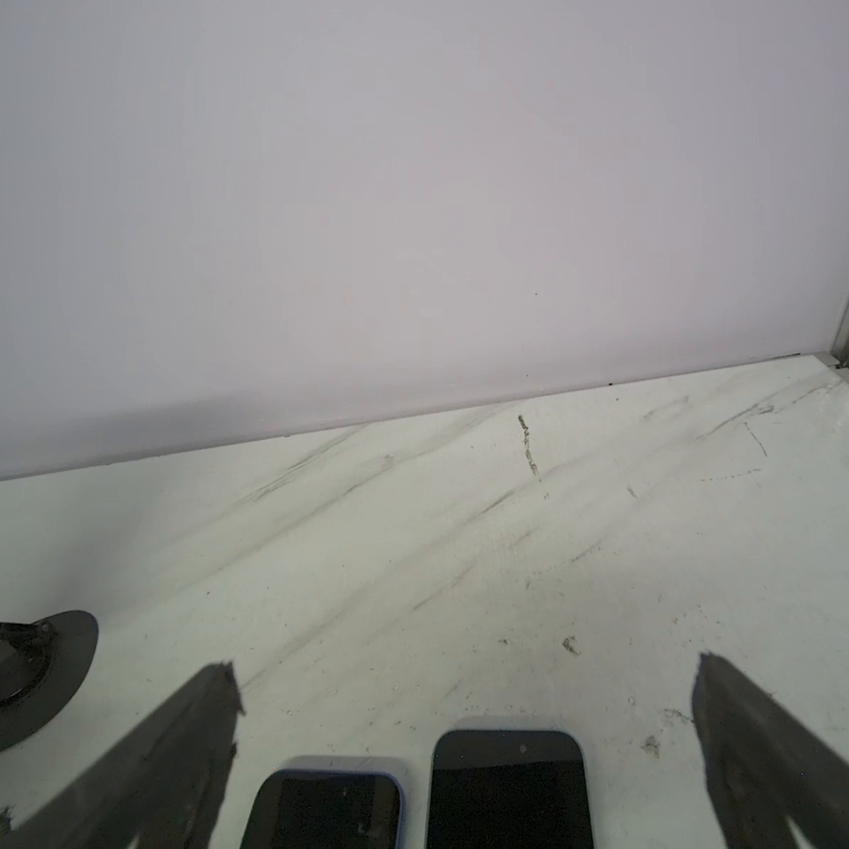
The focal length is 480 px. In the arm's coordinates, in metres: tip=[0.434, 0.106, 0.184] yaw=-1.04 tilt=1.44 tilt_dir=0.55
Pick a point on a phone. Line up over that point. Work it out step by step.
Phone: at (510, 785)
Where the gripper would land: below the picture
Gap right in the picture ≈ 0.002 m
Gap up in the picture ≈ 0.037 m
Picture right, in the arm's axes = (cos(yaw), sin(yaw)) = (cos(-1.04), sin(-1.04)) = (0.506, -0.862)
Picture up, in the arm's axes = (-sin(yaw), cos(yaw)) = (0.862, 0.506)
Move = gap right × picture right + gap up × picture up = 0.002 × (0.506, -0.862) + 0.037 × (0.862, 0.506) = (0.033, 0.017) m
Target = tip + move = (0.434, 0.106) + (0.033, 0.017) = (0.467, 0.123) m
Distance to move = √(0.033² + 0.017²) = 0.037 m
Lined up already (within 0.02 m)? 0.037 ≥ 0.02, so no
